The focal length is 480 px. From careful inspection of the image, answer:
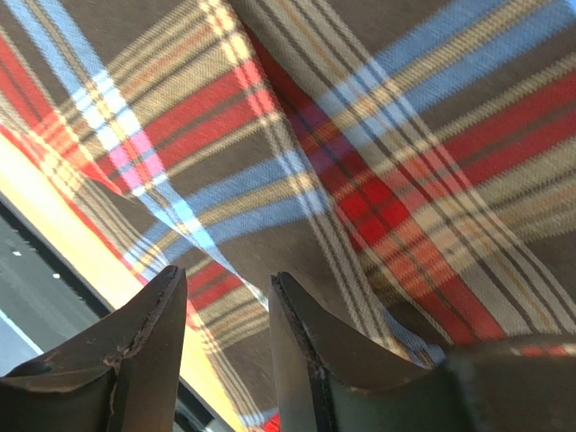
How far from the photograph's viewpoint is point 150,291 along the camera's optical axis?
0.380 feet

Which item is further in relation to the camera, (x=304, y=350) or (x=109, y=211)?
(x=109, y=211)

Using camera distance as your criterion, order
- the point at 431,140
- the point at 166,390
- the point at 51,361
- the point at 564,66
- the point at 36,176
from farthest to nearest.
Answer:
the point at 36,176 → the point at 431,140 → the point at 564,66 → the point at 166,390 → the point at 51,361

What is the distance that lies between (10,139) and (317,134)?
0.644 feet

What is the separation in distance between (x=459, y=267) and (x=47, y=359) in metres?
0.137

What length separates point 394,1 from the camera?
5.33 inches

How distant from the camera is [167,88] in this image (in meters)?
0.155

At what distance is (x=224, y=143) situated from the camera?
0.158 meters

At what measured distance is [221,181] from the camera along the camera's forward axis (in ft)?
0.542

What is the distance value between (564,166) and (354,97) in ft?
0.201

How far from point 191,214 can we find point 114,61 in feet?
0.195

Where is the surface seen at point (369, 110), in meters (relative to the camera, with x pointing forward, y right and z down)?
(0.152, 0.024, -0.032)

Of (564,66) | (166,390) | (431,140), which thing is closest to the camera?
(166,390)

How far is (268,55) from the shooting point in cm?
14.9

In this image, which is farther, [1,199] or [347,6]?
[1,199]

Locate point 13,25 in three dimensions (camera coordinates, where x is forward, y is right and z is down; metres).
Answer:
(0.162, -0.099, -0.069)

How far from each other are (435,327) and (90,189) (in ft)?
0.566

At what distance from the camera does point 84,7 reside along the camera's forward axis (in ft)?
0.494

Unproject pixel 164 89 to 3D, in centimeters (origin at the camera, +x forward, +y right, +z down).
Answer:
(15.6, -4.1, -4.2)

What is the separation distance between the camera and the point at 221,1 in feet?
0.454

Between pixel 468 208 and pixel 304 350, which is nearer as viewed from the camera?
pixel 304 350

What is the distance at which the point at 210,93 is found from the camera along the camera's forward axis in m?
0.152

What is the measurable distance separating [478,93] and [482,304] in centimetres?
7.3
